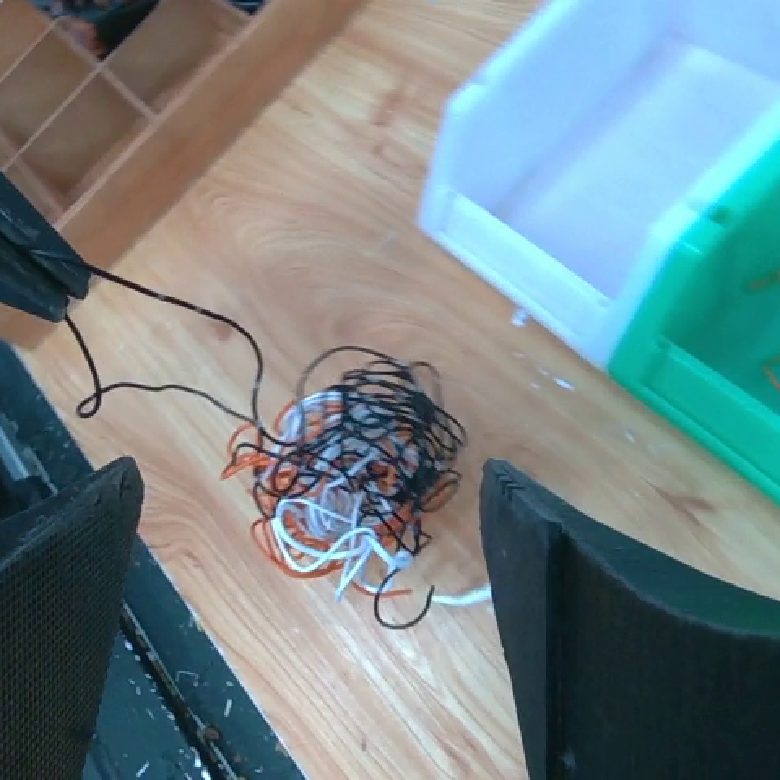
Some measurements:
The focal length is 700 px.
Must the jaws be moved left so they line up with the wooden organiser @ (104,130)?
yes
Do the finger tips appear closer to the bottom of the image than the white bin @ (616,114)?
yes
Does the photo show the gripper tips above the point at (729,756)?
yes
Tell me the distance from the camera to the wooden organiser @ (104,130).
497 mm
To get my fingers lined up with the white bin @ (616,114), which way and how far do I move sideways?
right 149 mm
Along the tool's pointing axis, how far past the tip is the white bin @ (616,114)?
260 mm
